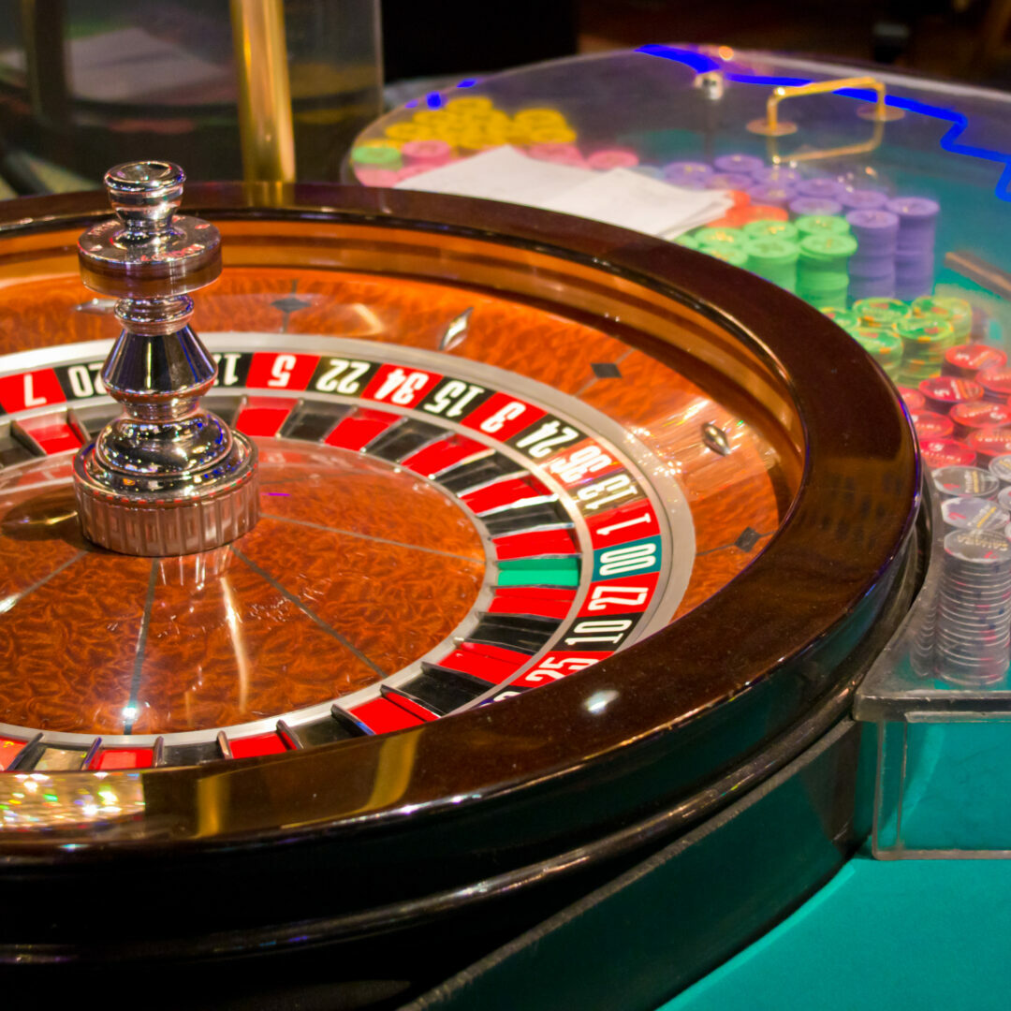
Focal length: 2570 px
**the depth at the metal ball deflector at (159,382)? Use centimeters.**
132.2 cm

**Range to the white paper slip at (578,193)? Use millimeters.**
1895 mm

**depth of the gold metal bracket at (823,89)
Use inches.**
83.1 in

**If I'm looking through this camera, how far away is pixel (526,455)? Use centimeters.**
144.1 cm

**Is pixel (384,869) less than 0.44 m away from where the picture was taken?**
No

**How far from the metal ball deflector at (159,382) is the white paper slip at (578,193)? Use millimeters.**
640 mm

